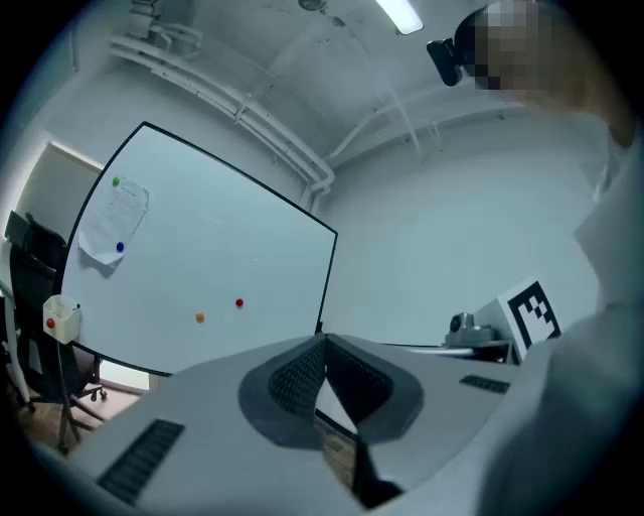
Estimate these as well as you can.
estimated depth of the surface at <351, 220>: 181.0 centimetres
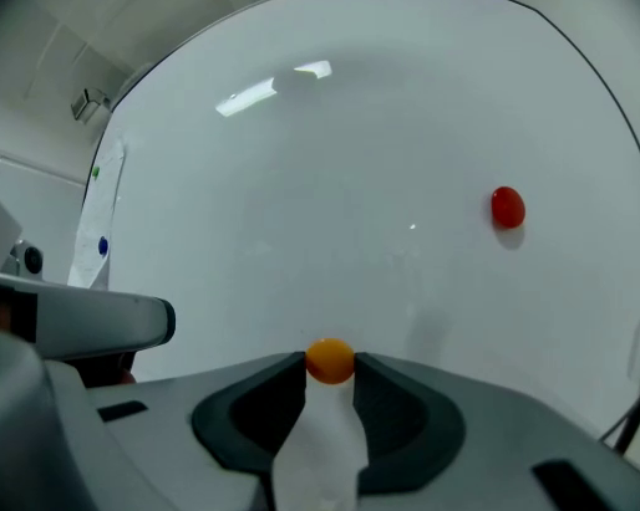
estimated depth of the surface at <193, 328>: 15.0 centimetres
